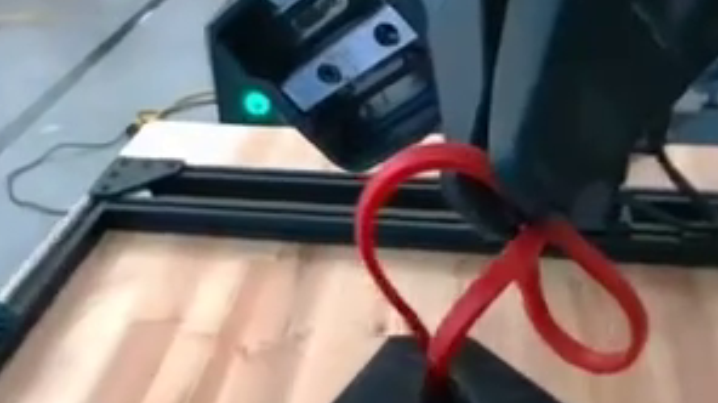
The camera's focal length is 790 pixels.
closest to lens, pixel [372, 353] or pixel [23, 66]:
pixel [372, 353]
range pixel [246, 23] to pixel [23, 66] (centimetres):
346.9
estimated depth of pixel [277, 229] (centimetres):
59.6
